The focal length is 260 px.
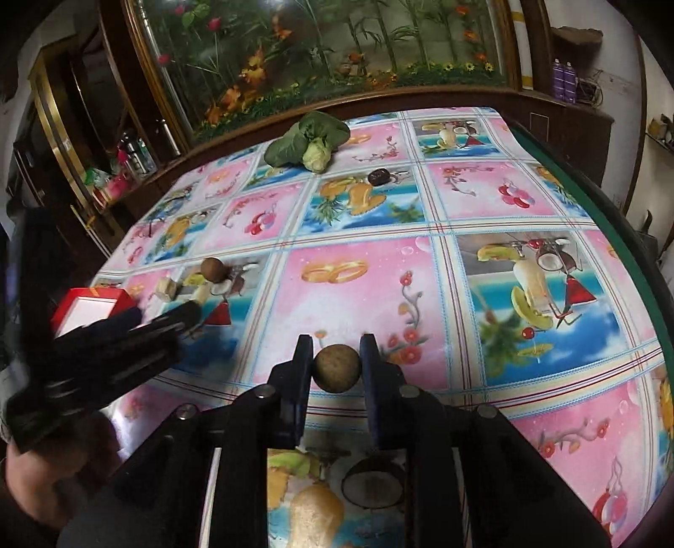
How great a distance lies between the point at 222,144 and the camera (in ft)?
3.73

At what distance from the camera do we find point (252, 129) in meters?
1.06

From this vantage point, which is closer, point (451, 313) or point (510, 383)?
point (510, 383)

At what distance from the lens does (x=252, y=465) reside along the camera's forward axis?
0.05 meters

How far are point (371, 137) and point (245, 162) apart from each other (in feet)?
0.83

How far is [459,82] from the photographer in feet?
2.71

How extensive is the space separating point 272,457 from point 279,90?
138.1cm

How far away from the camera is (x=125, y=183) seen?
4.225ft

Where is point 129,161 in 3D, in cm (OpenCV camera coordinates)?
(-143.3, -81.6, 125.1)

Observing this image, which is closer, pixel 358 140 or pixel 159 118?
pixel 358 140

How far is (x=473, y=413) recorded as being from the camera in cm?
6.6

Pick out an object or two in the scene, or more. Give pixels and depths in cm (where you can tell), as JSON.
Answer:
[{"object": "red box", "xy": [95, 305]}, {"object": "small dark fruit", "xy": [379, 175], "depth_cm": 27.7}, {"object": "brown fruit", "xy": [213, 269], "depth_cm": 22.3}, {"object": "pale block", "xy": [167, 289], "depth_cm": 23.1}, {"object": "round tan-brown fruit", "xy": [337, 368], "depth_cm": 10.9}, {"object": "green vegetable", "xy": [307, 141], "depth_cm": 33.4}]

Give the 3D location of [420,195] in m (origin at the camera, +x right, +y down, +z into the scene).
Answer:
(0.090, -0.086, 0.251)

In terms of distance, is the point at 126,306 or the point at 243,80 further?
the point at 243,80

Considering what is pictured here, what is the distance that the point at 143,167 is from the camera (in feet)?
4.30

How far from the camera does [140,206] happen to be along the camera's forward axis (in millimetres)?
1299

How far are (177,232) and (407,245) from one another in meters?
0.35

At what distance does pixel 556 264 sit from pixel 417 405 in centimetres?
17.6
